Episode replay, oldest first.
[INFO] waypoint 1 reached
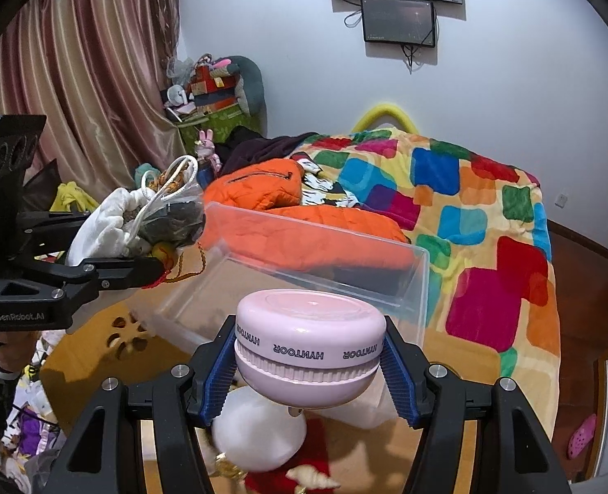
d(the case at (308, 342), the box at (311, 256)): 21.4 centimetres
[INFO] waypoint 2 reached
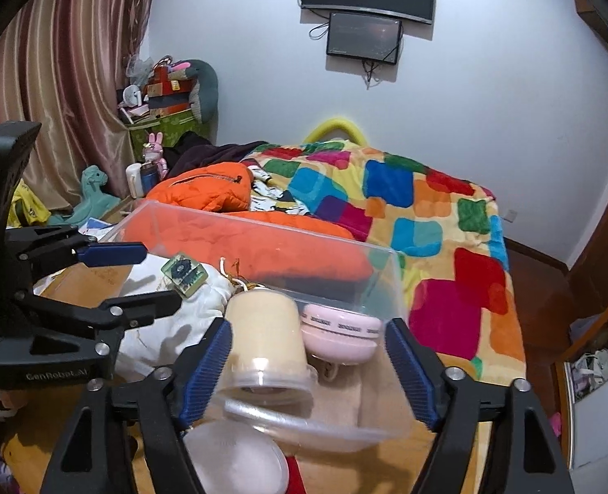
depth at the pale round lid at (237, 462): 9.6 centimetres
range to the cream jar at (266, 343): 13.8 centimetres
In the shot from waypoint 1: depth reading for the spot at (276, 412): 14.9 centimetres
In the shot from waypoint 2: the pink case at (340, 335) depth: 15.9 centimetres
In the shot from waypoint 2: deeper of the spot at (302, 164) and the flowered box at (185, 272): The spot at (302, 164)
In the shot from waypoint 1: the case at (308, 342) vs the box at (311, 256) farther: The box
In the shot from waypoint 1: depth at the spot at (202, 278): 29.8 centimetres
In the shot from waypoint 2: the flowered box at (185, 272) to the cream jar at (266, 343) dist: 8.7 centimetres
